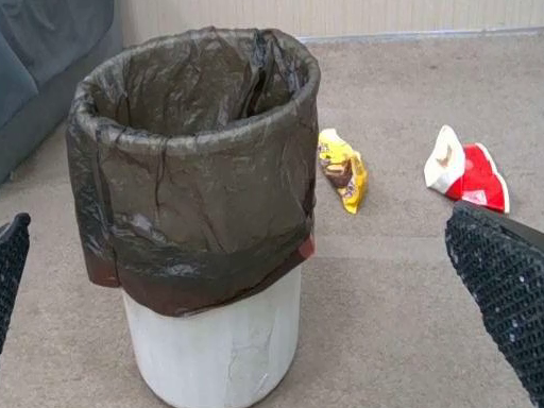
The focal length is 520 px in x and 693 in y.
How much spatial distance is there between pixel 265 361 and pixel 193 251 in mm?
141

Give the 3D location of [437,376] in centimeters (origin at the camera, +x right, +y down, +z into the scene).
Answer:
(16.9, 13.5, 57.8)

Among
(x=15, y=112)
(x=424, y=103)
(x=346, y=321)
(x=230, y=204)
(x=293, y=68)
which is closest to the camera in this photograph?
(x=230, y=204)

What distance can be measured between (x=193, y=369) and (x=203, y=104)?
0.879 feet

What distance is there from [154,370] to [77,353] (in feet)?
0.461

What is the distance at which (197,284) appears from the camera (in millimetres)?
465

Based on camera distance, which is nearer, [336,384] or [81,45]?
[336,384]

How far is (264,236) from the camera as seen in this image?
0.467m

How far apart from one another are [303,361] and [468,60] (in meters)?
0.917

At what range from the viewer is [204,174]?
430 mm

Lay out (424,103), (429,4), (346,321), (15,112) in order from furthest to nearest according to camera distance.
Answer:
(429,4), (424,103), (15,112), (346,321)

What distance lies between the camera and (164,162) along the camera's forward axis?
42.5 centimetres

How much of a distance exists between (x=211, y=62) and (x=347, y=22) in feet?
3.065

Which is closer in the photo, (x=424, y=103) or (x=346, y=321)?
(x=346, y=321)

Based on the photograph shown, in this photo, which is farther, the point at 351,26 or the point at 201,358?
the point at 351,26

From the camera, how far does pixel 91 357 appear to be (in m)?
0.614

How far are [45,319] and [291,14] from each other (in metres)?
1.047

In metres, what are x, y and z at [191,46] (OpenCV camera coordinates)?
(-0.101, -0.149, 0.646)

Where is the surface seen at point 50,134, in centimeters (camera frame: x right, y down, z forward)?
(-50.9, -11.9, 114.1)

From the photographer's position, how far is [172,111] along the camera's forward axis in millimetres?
666

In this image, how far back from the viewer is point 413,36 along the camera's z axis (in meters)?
1.465

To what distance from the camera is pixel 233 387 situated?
0.533 metres

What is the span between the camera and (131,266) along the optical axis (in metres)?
0.466
